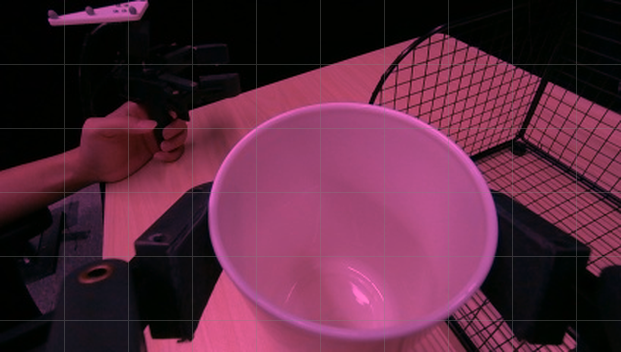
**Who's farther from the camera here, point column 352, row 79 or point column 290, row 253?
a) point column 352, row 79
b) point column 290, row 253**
a) point column 352, row 79

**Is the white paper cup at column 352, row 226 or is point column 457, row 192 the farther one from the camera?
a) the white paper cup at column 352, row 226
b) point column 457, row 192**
a) the white paper cup at column 352, row 226

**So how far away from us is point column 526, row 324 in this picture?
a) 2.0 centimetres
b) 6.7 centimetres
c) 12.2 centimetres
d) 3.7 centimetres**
b) 6.7 centimetres

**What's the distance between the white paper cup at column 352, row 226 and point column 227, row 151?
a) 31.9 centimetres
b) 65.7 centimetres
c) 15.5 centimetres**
a) 31.9 centimetres

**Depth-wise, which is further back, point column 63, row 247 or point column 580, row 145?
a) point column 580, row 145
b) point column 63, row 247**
b) point column 63, row 247

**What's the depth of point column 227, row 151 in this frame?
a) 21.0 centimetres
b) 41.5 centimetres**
b) 41.5 centimetres

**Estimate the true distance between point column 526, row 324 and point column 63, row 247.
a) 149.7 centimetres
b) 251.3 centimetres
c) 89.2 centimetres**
a) 149.7 centimetres

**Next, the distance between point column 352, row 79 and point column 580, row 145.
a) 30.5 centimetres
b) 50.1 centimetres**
a) 30.5 centimetres

